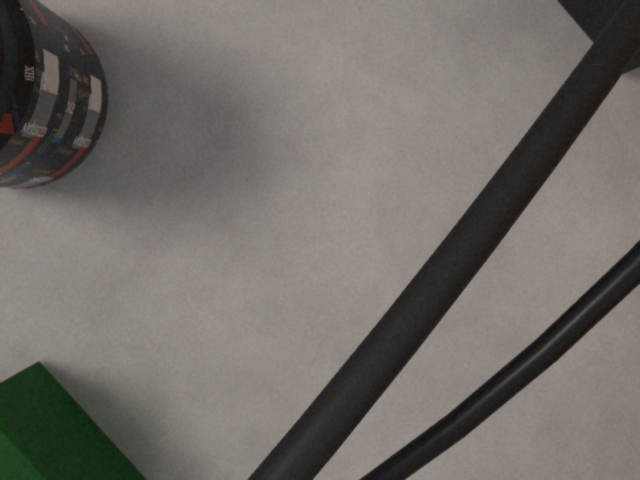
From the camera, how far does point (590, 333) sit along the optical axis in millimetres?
361

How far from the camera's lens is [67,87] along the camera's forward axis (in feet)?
0.965

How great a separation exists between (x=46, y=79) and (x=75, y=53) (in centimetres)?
4.2

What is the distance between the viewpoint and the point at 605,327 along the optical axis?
0.361m

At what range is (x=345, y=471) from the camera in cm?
36.5

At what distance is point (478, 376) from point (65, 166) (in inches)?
8.45

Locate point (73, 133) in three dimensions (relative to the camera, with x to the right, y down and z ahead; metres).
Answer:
(-0.103, -0.044, 0.316)

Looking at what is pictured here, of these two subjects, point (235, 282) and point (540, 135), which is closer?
point (540, 135)

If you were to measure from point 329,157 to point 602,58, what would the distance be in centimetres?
18.3

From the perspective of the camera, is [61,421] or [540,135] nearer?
[540,135]

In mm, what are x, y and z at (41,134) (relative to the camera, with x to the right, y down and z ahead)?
(-105, -40, 284)

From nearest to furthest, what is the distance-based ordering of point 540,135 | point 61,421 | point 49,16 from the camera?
point 540,135
point 49,16
point 61,421

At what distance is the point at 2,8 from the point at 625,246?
28.4 centimetres

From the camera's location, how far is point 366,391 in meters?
0.158

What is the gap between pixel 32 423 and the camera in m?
0.314

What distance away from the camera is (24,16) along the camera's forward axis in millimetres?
260

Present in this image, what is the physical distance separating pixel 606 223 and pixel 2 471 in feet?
0.935

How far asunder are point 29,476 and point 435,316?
20.6 cm

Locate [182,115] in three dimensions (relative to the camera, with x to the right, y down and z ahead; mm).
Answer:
(-65, -59, 356)

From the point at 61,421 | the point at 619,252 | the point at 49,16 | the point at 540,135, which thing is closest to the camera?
the point at 540,135

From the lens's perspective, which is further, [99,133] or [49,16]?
[99,133]

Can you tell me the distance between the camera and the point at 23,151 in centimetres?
28.1

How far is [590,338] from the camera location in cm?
36.1
